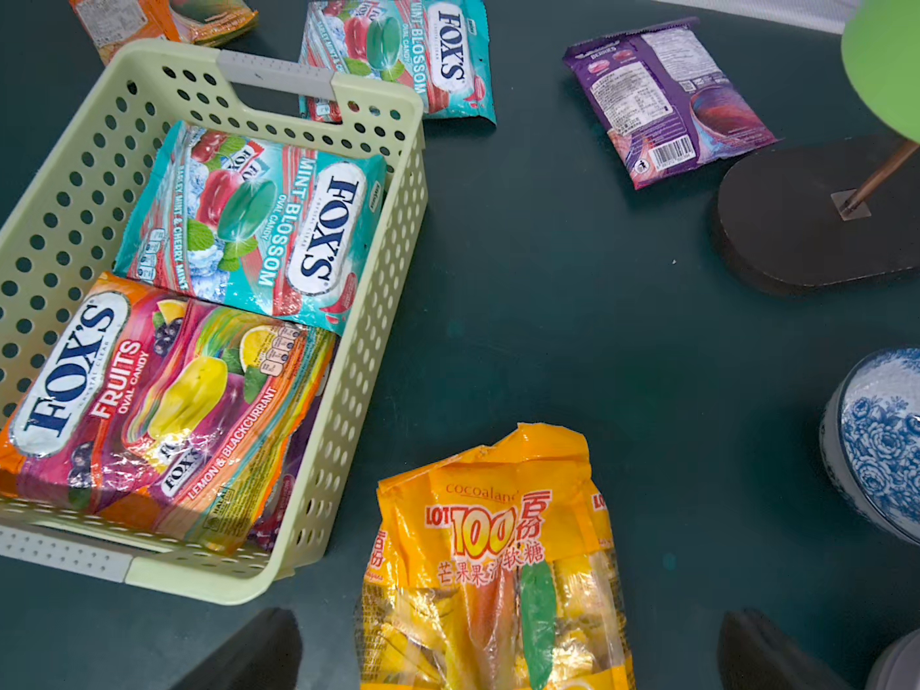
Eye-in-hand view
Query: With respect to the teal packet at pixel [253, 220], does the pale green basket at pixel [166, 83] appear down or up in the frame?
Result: up
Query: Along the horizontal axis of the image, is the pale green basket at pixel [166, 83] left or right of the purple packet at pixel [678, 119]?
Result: left
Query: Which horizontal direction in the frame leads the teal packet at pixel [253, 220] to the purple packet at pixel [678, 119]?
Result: right
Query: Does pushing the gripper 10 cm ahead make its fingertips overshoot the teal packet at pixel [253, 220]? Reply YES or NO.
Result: NO
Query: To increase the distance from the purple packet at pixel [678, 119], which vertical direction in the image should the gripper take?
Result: down
